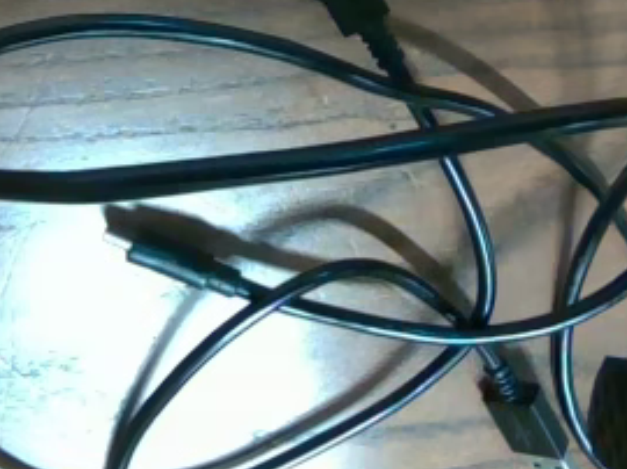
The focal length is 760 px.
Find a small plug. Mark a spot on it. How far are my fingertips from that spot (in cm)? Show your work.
Where the fingertips would meet: at (251, 390), depth ≈ 9.5 cm
Small plug: at (514, 398), depth ≈ 19.3 cm
Ahead = object depth - fingertip depth = 19.3 - 9.5 = 9.8 cm
Right of the fingertips ≈ 6.7 cm
Down from the fingertips ≈ 3.7 cm
Distance = sqrt(ahead^2 + right^2 + down^2) = sqrt(9.8^2 + 6.7^2 + 3.7^2) = 12.4 cm
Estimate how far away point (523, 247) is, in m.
0.189
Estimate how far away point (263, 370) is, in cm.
18.4
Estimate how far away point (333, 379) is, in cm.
18.8
